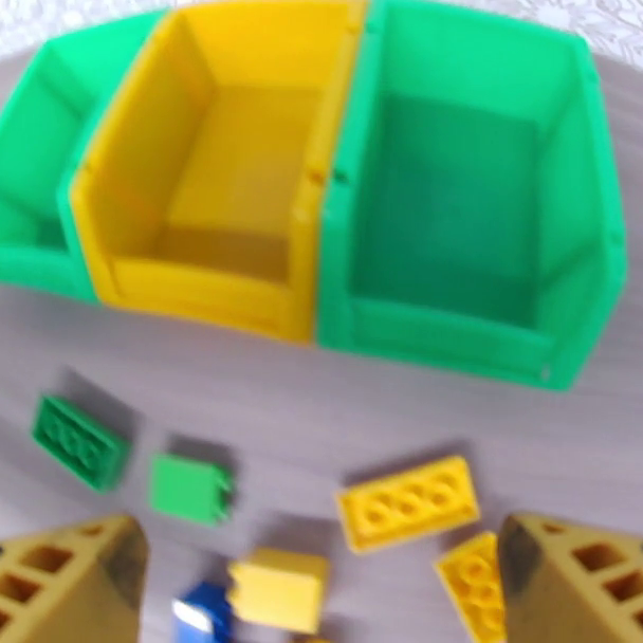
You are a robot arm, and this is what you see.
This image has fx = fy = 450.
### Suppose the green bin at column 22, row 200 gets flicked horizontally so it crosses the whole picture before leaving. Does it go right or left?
right

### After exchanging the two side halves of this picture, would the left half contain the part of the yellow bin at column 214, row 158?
no

